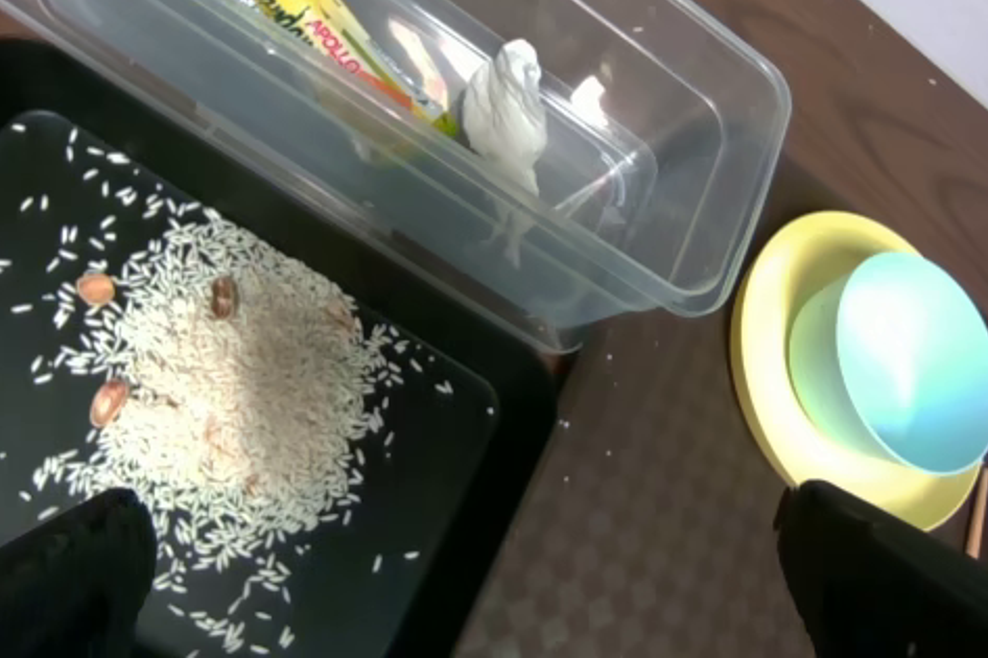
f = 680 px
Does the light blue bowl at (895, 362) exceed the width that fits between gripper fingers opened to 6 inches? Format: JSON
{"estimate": false}
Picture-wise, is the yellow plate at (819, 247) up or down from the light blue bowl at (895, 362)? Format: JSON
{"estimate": "up"}
